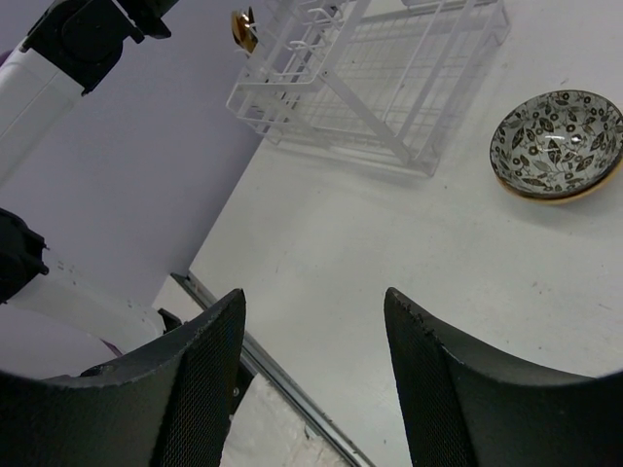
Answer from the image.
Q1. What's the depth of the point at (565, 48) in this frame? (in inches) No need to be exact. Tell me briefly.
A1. The camera is 19 inches from the point at (565, 48).

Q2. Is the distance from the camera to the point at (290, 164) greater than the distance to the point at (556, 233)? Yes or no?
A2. Yes

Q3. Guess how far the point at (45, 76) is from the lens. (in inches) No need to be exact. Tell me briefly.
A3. The depth is 13 inches.

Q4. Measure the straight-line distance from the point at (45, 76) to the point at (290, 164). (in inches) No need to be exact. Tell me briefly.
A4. Roughly 18 inches in a straight line.

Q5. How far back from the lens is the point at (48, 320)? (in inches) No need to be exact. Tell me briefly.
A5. 29 inches from the camera.

